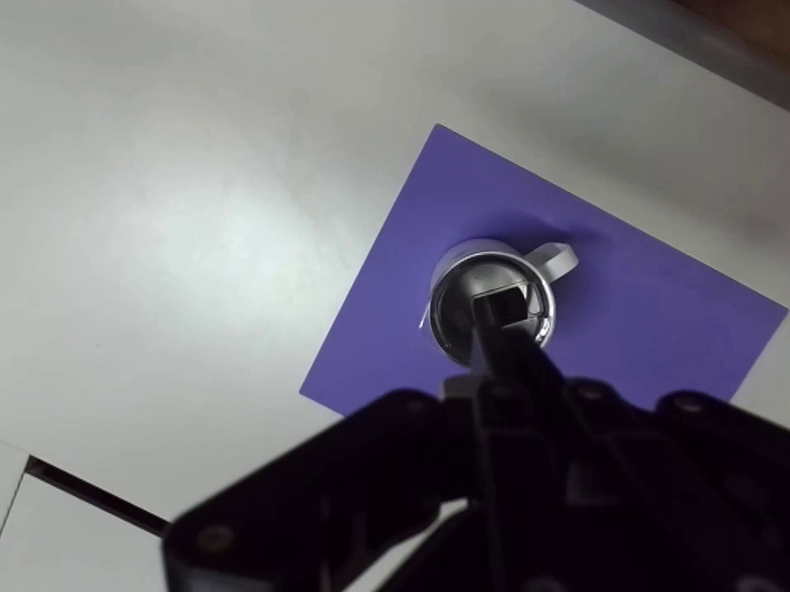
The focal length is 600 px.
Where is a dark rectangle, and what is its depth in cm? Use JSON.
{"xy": [502, 306], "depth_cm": 41.3}
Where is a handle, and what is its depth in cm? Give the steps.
Position in the image: (556, 261)
Endpoints: (539, 269), (571, 247)
Size in pixels = √((571 − 539)² + (269 − 247)²) = 39 px
True size ≈ 2.8 cm
Distance = focal length × true size / size in pixels = 600 × 2.8 / 39 = 43.1 cm
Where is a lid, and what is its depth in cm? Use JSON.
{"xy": [454, 301], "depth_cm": 41.7}
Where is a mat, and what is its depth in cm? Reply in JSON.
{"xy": [402, 247], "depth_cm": 50.4}
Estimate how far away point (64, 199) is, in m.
0.517
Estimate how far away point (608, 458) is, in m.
0.100
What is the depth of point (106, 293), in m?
0.531
